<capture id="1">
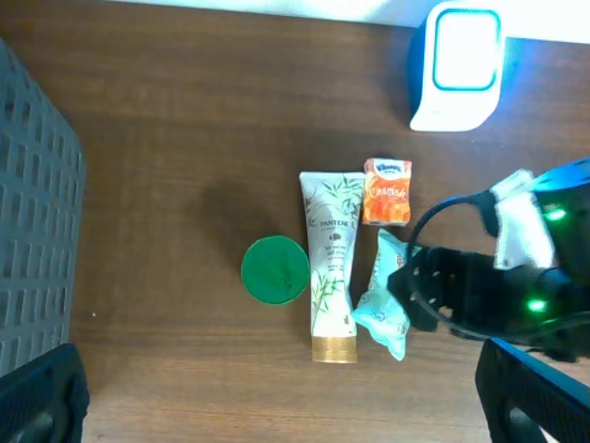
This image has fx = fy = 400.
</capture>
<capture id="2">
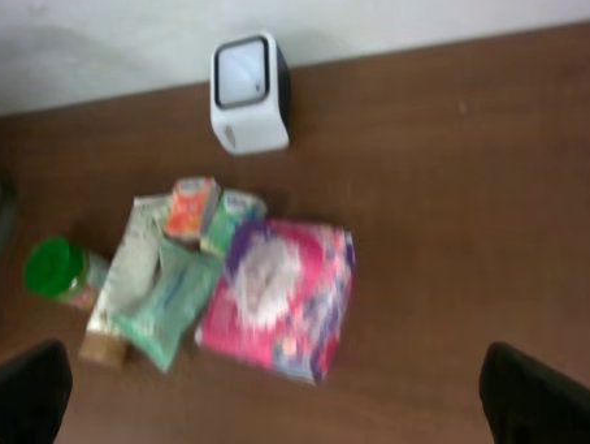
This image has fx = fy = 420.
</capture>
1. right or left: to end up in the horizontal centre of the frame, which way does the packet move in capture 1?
Left
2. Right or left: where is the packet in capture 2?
Left
